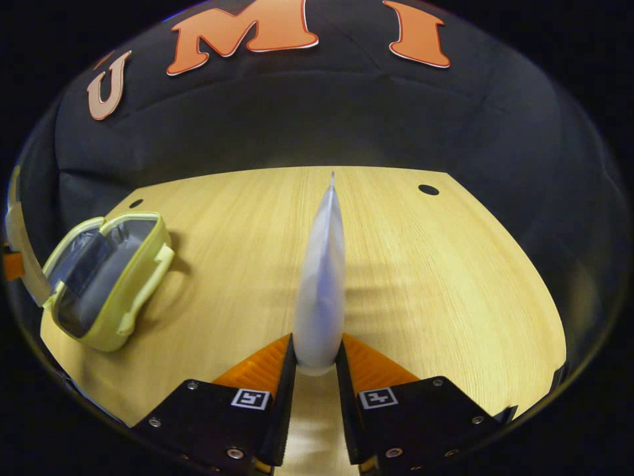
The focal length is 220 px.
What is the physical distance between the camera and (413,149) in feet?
1.637

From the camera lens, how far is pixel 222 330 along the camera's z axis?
21.8cm

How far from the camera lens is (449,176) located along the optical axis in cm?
53.5

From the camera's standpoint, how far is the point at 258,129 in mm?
455

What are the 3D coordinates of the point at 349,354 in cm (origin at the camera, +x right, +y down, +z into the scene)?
(2.0, 7.8, 10.9)

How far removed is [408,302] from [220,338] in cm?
23.9

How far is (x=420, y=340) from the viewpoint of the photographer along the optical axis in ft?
0.645

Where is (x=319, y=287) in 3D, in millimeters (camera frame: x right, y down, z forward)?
(1, 29, 106)

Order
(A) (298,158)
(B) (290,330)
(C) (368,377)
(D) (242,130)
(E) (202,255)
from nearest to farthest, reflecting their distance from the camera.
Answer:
(C) (368,377) → (B) (290,330) → (E) (202,255) → (D) (242,130) → (A) (298,158)

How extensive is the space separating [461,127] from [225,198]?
674mm

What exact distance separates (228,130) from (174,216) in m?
0.279

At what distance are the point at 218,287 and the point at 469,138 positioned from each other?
73.5 cm

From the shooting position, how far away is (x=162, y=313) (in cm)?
22.6

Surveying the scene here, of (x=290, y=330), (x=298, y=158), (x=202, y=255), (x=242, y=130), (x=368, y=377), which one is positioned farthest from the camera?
(x=298, y=158)

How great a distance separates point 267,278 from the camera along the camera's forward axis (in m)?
0.282

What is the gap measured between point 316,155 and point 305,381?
0.556 metres

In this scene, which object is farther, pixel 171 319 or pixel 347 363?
pixel 171 319

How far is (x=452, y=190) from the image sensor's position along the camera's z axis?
1.548ft

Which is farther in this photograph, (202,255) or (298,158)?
(298,158)

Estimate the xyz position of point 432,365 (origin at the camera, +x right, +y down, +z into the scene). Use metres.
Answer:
(0.129, 0.158, 0.168)

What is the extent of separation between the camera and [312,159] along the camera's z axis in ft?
1.790

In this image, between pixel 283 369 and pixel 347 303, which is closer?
pixel 283 369

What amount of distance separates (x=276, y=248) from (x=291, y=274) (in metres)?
0.063
